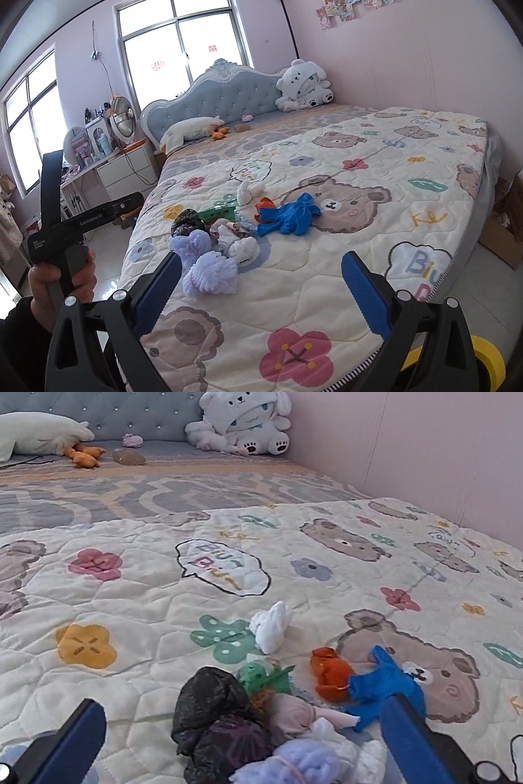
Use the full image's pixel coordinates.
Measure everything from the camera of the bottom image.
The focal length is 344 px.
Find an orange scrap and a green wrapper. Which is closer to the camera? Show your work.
Orange scrap: pixel (329, 668), depth ≈ 34.7 cm
Green wrapper: pixel (262, 677), depth ≈ 28.8 cm
Comparison: 28.8 < 34.7
Closer: green wrapper
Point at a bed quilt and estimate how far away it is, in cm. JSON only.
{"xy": [142, 649], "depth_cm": 34.8}
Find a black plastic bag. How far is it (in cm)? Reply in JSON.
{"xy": [212, 722], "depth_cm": 22.8}
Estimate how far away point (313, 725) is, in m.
0.257
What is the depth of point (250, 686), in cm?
27.6
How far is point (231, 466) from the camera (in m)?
1.626
